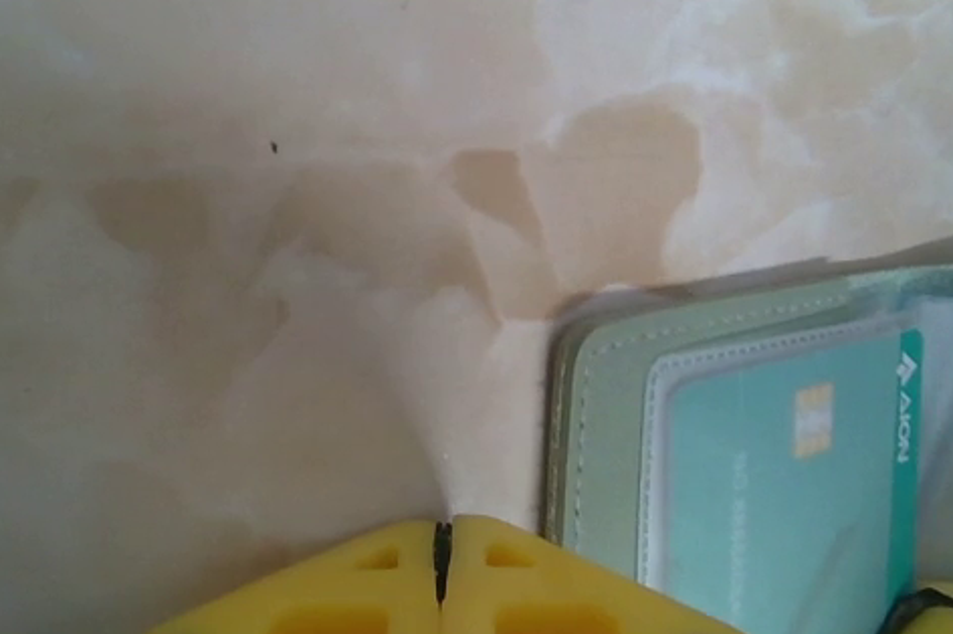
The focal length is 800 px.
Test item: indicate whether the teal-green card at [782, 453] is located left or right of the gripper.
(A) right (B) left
A
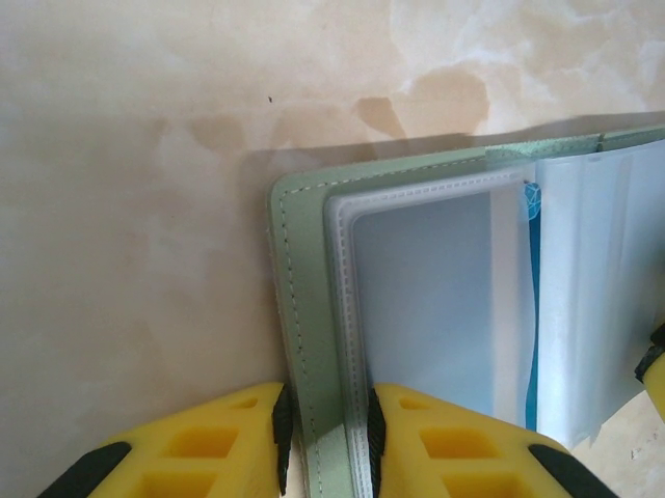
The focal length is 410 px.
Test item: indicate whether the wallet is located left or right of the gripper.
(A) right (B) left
A
